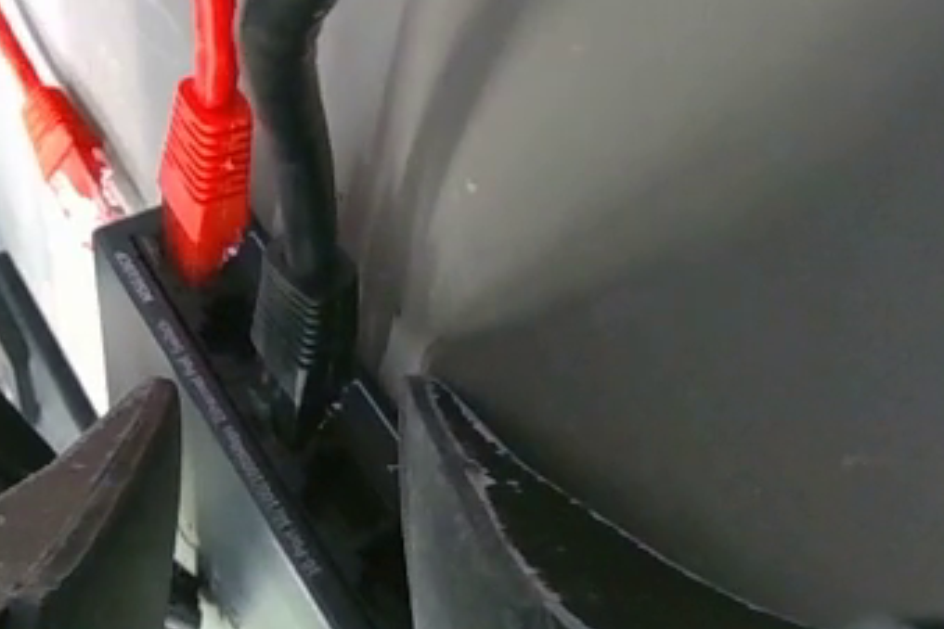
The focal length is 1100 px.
Is the red plug @ column 201, row 179 located at the right of the gripper, in this picture? Write 1 for yes and 0 for no.
0
Camera-to-red plug @ column 201, row 179 range? A rough figure will do.
15 cm
